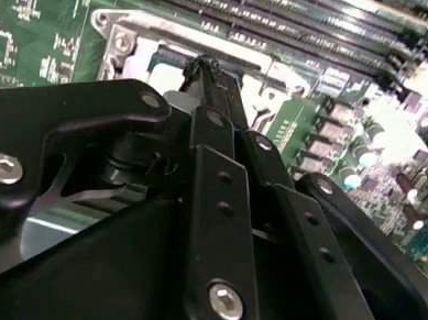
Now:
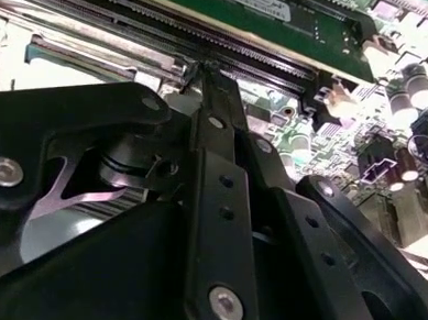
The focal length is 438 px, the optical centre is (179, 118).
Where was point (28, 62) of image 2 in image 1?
[149, 71]
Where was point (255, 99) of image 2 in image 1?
[338, 93]
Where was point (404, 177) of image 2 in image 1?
out of view
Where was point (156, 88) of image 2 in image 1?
[259, 86]
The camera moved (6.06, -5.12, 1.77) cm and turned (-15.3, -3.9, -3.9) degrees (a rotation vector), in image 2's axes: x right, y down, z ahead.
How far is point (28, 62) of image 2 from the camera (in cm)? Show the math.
Match in image 1: (149, 71)
Lens distortion: small
Without the rotation = (149, 71) rotated by (15.3, 3.9, 3.9) degrees = (186, -55)
Shift in x = 186 - 28 = 158 px
Pixels from centre = 186 - 179 = 7 px
Depth = (focal length * move right - pixels from centre * move ahead) / shift = (438 * 6.06 - 7 * 1.77) / 158 = (2654.28 - 12.39) / 158 = 2641.89 / 158 = 16.7 cm
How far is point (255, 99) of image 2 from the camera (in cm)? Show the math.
Match in image 1: (338, 93)
Lens distortion: small
Without the rotation = (338, 93) rotated by (15.3, 3.9, 3.9) degrees = (388, -18)
Shift in x = 388 - 255 = 133 px
Pixels from centre = 388 - 179 = 209 px
Depth = (focal length * move right - pixels from centre * move ahead) / shift = (438 * 6.06 - 209 * 1.77) / 133 = (2654.28 - 369.93) / 133 = 2284.35 / 133 = 17.2 cm
